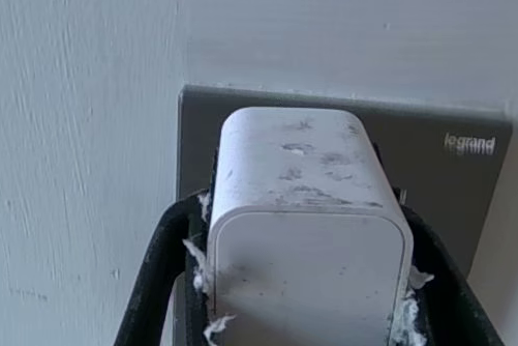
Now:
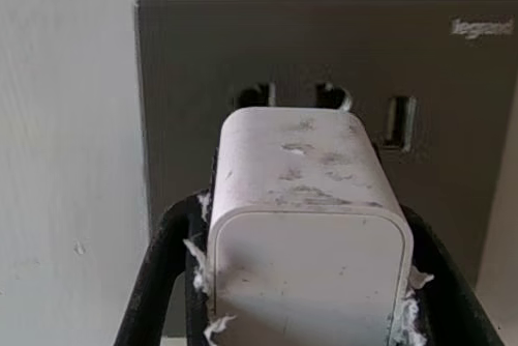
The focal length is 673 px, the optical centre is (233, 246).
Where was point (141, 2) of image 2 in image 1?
[186, 88]
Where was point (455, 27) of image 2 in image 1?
[446, 139]
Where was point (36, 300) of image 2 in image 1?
[76, 309]
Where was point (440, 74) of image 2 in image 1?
[431, 174]
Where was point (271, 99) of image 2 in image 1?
hidden
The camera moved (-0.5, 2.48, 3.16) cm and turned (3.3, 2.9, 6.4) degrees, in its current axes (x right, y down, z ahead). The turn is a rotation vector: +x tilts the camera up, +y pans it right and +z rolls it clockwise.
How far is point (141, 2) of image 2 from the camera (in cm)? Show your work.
Same point in image 1: (186, 88)
Lens distortion: small
Corrected for the turn = (186, 88) rotated by (-3.3, -2.9, -6.4) degrees = (137, 136)
Disparity in y = 136 − 2 = 134 px
Pixels from centre = 136 − 246 = -110 px
Depth = (focal length × move down − pixels from centre × move ahead) / disparity = (673 × 2.48 − (-110) × 3.16) / 134 = (1669.04 − (-347.6)) / 134 = 2016.64 / 134 = 15.0 cm
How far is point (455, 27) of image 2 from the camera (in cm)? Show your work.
Same point in image 1: (446, 139)
Lens distortion: small
Corrected for the turn = (446, 139) rotated by (-3.3, -2.9, -6.4) degrees = (397, 159)
Disparity in y = 159 − 27 = 132 px
Pixels from centre = 159 − 246 = -87 px
Depth = (focal length × move down − pixels from centre × move ahead) / disparity = (673 × 2.48 − (-87) × 3.16) / 132 = (1669.04 − (-274.92)) / 132 = 1943.96 / 132 = 14.7 cm
